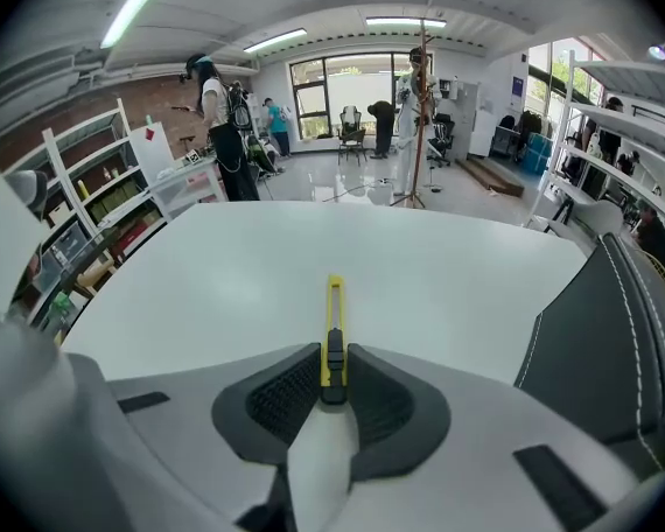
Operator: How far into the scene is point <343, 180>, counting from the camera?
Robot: 253.6 centimetres
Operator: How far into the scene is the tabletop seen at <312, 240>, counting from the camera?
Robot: 21.3 centimetres
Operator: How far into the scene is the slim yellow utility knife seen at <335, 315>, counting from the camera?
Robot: 13.7 centimetres
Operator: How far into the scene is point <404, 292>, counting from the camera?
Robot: 14.4 centimetres
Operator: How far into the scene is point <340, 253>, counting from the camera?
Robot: 19.0 centimetres
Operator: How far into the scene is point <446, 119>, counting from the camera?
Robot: 261.8 centimetres
